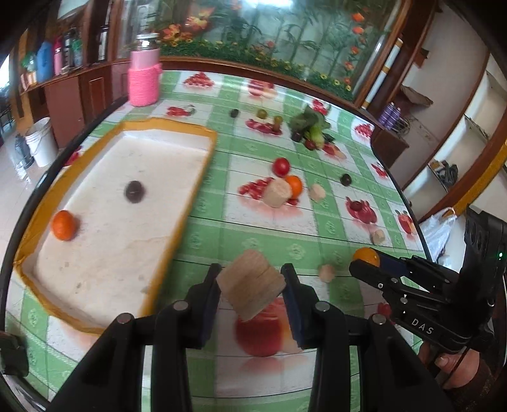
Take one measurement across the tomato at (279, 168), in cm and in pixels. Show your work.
Physical size ~ 3.2 cm
Edges: (276, 175), (285, 158)
Size in pixels = sqrt((285 - 276)**2 + (175 - 158)**2) = 19 px
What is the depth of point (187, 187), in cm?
24.9
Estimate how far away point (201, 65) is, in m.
0.872
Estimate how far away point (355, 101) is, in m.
1.117
